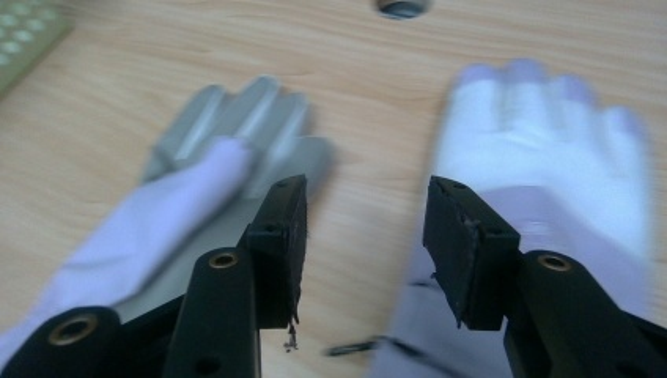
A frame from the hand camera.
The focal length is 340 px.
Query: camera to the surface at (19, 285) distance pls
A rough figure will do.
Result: approx. 21 centimetres
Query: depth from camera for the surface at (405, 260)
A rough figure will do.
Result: approx. 19 centimetres
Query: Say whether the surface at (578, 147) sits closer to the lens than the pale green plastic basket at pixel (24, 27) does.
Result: yes
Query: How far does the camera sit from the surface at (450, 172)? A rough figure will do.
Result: approx. 18 centimetres
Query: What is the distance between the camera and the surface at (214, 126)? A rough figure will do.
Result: approx. 23 centimetres
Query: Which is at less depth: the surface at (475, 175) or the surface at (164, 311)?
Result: the surface at (164, 311)
